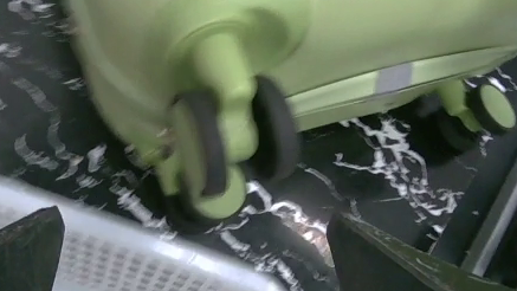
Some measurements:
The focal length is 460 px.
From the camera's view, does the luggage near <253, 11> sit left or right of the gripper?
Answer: right
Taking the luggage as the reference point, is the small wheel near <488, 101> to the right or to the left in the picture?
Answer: right
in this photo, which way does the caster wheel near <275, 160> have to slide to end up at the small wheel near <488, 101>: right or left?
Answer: right
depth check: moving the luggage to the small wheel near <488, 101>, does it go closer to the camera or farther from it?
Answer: farther
